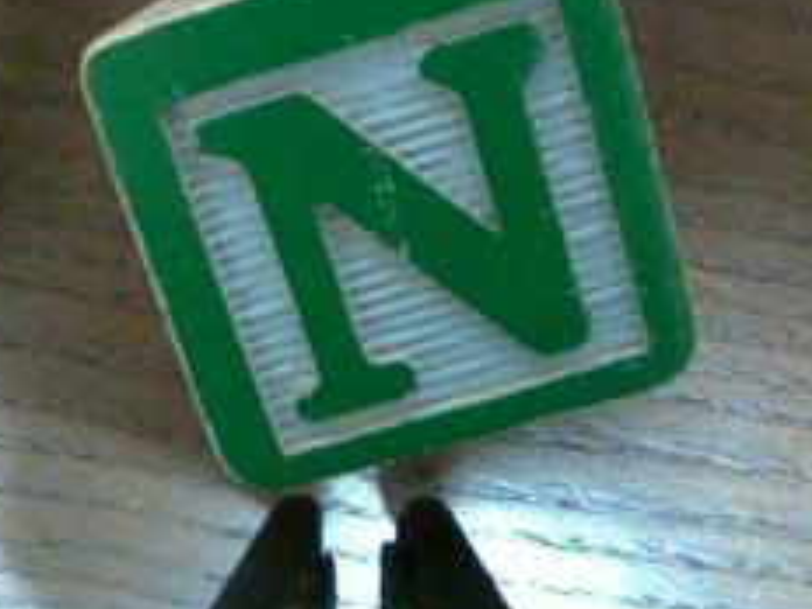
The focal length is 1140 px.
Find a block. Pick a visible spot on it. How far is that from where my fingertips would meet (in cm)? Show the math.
Where the fingertips would meet: pixel (336, 566), depth ≈ 9.5 cm
Block: pixel (365, 106), depth ≈ 6.4 cm
Forward = object depth − fingertip depth = 6.4 − 9.5 = -3.1 cm
Right of the fingertips ≈ 0.2 cm
Down from the fingertips ≈ -3.7 cm
Distance = √(forward² + right² + down²) = √((-3.1)² + 0.2² + (-3.7)²) = 4.8 cm
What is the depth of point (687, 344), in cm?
6.7
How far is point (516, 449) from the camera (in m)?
0.102
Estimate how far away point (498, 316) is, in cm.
6.6
